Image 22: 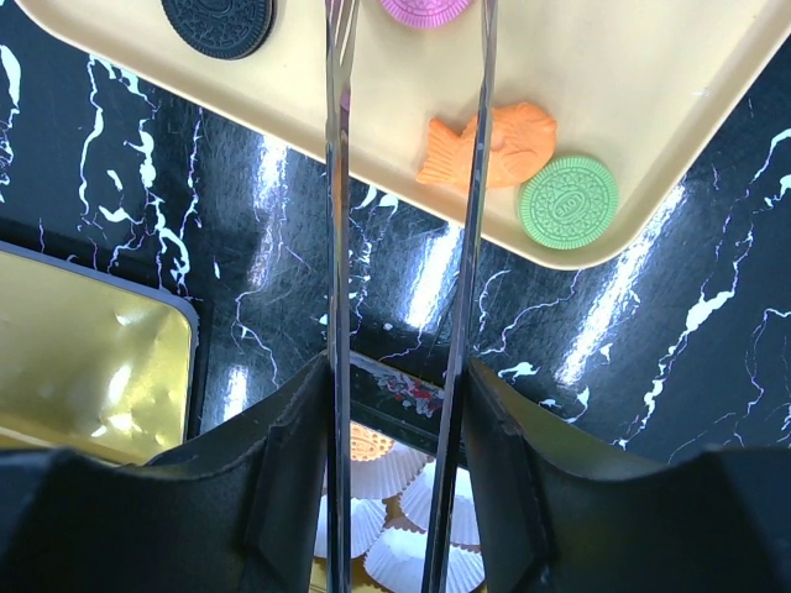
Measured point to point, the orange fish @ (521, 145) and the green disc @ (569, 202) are 3.8 cm apart.
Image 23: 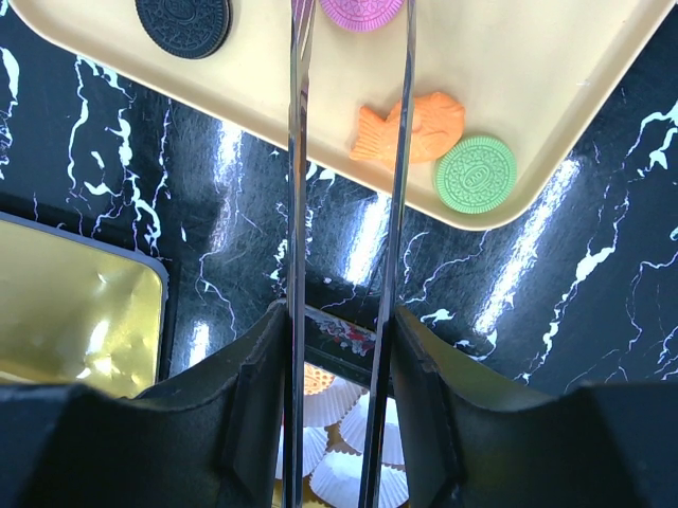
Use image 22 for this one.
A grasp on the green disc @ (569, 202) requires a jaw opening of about 4.5 cm.
